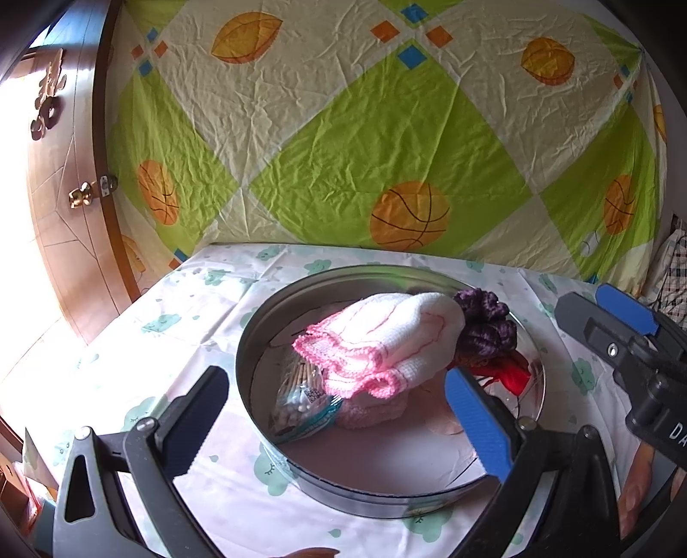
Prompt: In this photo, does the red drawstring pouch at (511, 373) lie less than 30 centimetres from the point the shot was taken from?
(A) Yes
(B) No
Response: (A)

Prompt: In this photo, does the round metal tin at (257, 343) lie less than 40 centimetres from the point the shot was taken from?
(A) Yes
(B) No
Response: (A)

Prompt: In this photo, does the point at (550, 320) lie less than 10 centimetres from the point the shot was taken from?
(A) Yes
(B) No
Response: (B)

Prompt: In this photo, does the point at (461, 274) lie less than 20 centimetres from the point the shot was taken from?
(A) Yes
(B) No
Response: (B)

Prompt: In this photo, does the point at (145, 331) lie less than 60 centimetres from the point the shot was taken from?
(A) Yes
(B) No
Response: (A)

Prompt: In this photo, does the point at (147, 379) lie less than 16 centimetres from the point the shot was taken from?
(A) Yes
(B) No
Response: (B)

